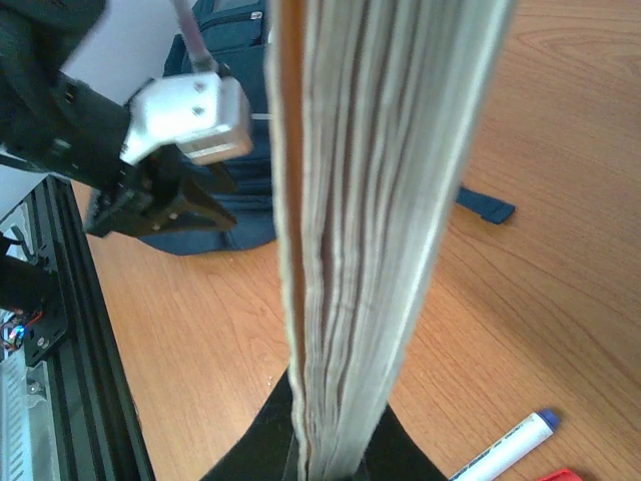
<question>What's the depth to the blue cap at (549, 419)? Use millimetres. A rough figure will do.</question>
<answer>219</answer>
<question>Pick the farther one: the spot at pixel (547, 269) or the spot at pixel (297, 64).</question>
<answer>spot at pixel (547, 269)</answer>
<question>The spot at pixel (156, 325) is how far from the camera? Use millimetres. A rough figure will do.</question>
<answer>399</answer>
